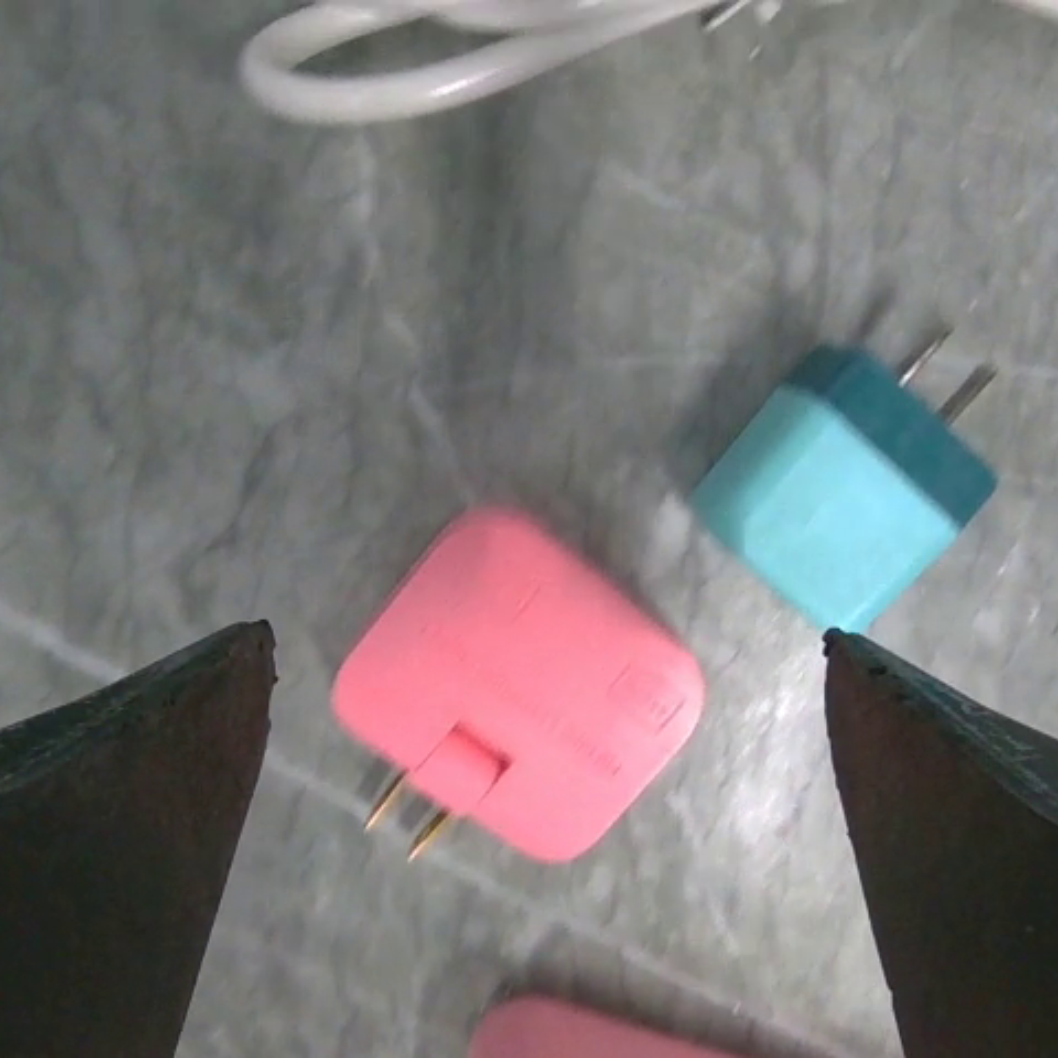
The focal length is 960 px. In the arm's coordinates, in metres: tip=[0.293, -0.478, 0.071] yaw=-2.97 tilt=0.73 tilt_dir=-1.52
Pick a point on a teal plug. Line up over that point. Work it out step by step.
Teal plug: pixel (845, 492)
Where the gripper would land: (534, 593)
Gap right in the image ≈ 0.057 m
Gap up in the image ≈ 0.021 m
Image right, in the arm's axes = (cos(yaw), sin(yaw)) = (cos(-2.97), sin(-2.97)) = (-0.985, -0.171)
Image up, in the arm's axes = (-sin(yaw), cos(yaw)) = (0.171, -0.985)
Move = gap right × image right + gap up × image up = 0.057 × (-0.985, -0.171) + 0.021 × (0.171, -0.985) = (-0.053, -0.030) m
Goal = tip + move = (0.293, -0.478) + (-0.053, -0.030) = (0.240, -0.508) m
Distance to move = √((-0.053)² + (-0.030)²) = 0.061 m
Already lined up (within 0.02 m)? 0.061 ≥ 0.02, so no
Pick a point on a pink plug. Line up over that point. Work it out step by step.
Pink plug: pixel (519, 706)
Where the gripper would land: (534, 593)
Gap right in the image ≈ -0.003 m
Gap up in the image ≈ -0.023 m
Image right, in the arm's axes = (cos(yaw), sin(yaw)) = (cos(-2.97), sin(-2.97)) = (-0.985, -0.171)
Image up, in the arm's axes = (-sin(yaw), cos(yaw)) = (0.171, -0.985)
Move = gap right × image right + gap up × image up = -0.003 × (-0.985, -0.171) + (-0.023) × (0.171, -0.985) = (-0.001, 0.023) m
Goal = tip + move = (0.293, -0.478) + (-0.001, 0.023) = (0.292, -0.455) m
Distance to move = √((-0.001)² + 0.023²) = 0.023 m
Already lined up (within 0.02 m)? 0.023 ≥ 0.02, so no
